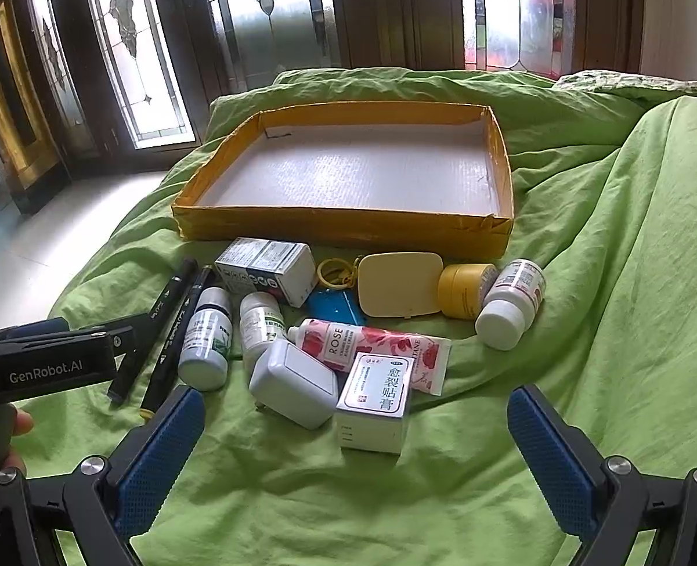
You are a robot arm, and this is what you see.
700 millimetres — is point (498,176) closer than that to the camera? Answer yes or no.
Yes
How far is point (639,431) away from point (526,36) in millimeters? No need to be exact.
About 1156 millimetres
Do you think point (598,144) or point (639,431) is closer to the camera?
Point (639,431)
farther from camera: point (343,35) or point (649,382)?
Point (343,35)
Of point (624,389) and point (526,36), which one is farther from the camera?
Point (526,36)
